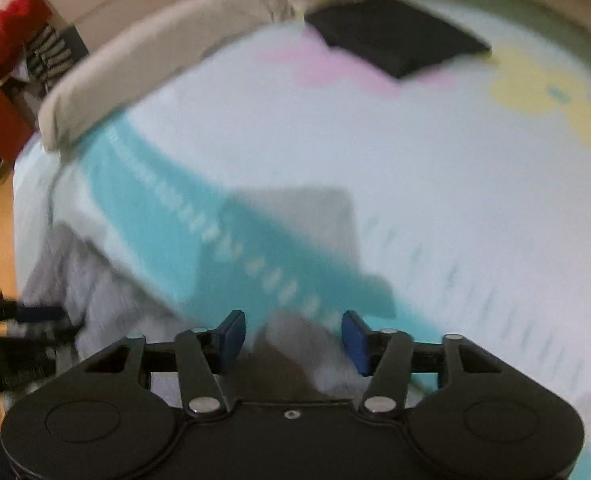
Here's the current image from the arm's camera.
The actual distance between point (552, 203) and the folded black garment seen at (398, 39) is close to 0.28 m.
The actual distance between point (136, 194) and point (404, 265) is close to 0.25 m.
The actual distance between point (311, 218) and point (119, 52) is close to 0.47 m.
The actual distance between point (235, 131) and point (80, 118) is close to 0.33 m.
